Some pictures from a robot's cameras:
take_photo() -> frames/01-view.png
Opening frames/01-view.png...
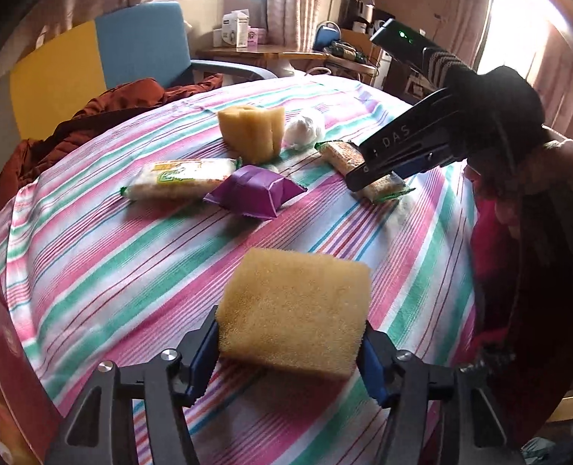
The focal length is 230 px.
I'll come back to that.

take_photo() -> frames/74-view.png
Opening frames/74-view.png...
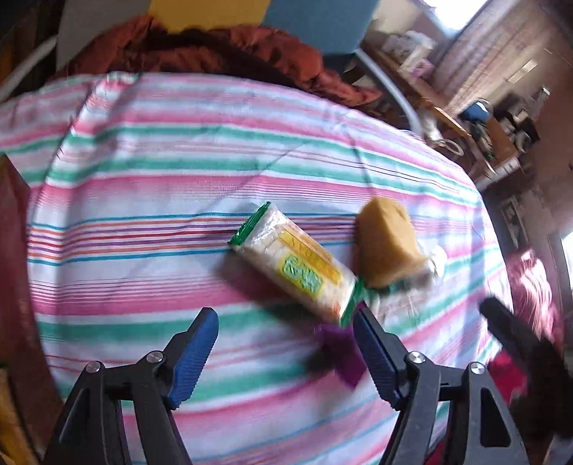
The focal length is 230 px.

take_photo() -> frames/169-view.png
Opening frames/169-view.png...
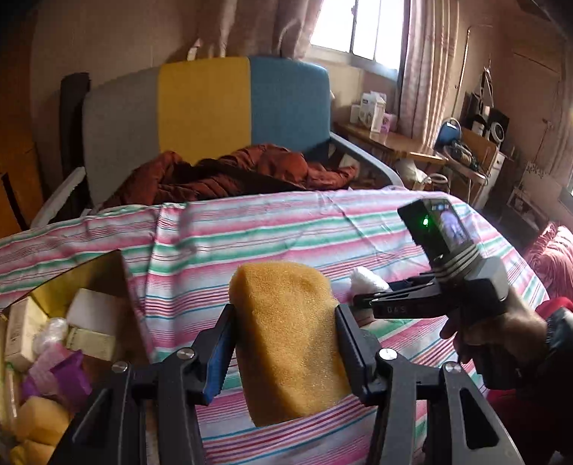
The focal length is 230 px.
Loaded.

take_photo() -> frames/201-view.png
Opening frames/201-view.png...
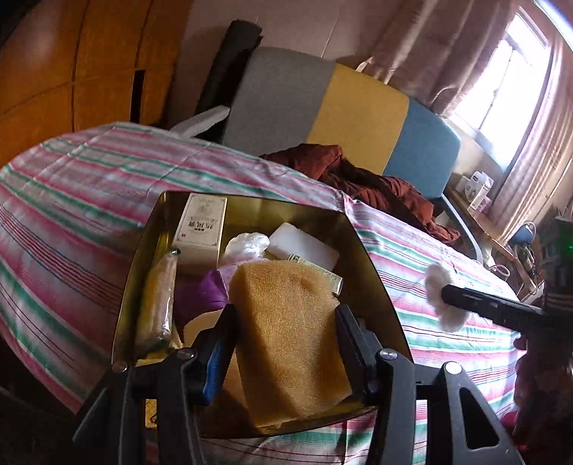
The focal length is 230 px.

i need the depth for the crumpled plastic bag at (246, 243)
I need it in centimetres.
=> 27.3
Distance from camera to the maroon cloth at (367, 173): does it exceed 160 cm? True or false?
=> false
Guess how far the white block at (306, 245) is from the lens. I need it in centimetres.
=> 32.5
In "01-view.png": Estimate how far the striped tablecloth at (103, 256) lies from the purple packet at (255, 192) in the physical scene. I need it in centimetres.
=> 13.1
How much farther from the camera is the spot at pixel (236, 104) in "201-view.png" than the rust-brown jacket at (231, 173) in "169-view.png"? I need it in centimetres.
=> 36.6
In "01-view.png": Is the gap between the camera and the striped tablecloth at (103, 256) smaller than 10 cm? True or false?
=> false
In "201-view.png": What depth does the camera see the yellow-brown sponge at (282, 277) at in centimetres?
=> 11.3
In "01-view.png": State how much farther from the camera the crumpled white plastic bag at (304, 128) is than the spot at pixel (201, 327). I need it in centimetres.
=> 15.0
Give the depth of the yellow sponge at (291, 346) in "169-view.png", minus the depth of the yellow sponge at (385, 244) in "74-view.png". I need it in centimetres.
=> -9.8
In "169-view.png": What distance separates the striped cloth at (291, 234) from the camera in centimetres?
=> 39.1
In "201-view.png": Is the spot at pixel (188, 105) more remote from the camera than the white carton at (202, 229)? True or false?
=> true
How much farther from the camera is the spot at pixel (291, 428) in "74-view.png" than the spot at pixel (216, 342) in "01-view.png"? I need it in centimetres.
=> 3.4
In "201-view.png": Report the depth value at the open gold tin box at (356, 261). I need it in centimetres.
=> 31.5
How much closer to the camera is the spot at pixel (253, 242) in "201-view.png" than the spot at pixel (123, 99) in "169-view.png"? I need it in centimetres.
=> 37.4
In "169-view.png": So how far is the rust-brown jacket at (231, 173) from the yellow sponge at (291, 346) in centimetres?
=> 52.2
